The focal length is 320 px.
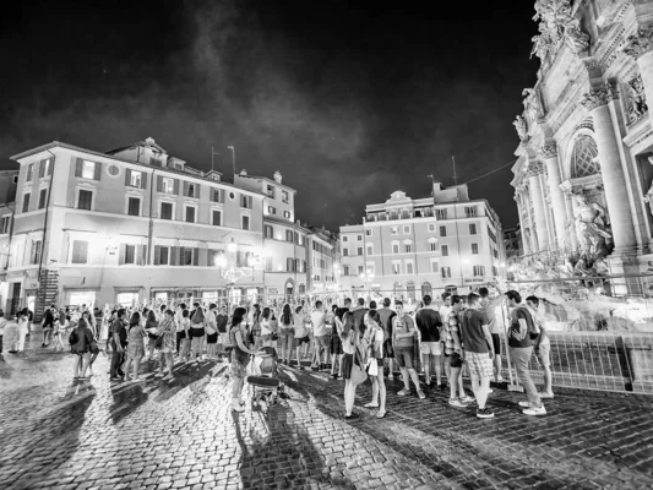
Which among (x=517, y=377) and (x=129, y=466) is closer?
(x=129, y=466)

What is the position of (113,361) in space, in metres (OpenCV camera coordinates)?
(-6.14, 3.39, 9.49)

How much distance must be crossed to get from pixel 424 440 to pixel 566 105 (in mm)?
20319

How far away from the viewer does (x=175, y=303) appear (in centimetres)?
1915

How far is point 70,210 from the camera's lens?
25.5 meters

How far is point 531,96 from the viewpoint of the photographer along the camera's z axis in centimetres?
2086

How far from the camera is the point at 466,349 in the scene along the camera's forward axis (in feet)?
19.1

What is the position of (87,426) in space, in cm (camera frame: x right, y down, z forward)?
(-434, 332, 600)

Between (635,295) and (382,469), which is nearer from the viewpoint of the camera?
(382,469)

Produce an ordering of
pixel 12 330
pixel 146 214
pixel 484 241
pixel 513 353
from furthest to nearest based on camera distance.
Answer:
1. pixel 484 241
2. pixel 146 214
3. pixel 12 330
4. pixel 513 353

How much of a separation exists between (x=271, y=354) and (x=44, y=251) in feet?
85.1

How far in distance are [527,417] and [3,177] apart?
169ft

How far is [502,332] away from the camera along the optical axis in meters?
7.73

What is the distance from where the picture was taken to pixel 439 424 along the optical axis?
5.22 metres

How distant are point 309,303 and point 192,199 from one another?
875 inches

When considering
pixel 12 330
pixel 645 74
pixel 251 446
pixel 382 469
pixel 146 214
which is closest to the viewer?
pixel 382 469

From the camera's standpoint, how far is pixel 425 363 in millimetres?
7388

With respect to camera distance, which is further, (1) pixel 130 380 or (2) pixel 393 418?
(1) pixel 130 380

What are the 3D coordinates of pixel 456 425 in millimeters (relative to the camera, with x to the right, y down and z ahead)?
(2152, 2980, 5130)

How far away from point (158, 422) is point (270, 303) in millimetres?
10175

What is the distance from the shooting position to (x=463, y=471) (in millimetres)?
3824

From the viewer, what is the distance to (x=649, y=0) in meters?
10.8

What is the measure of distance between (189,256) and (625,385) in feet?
102
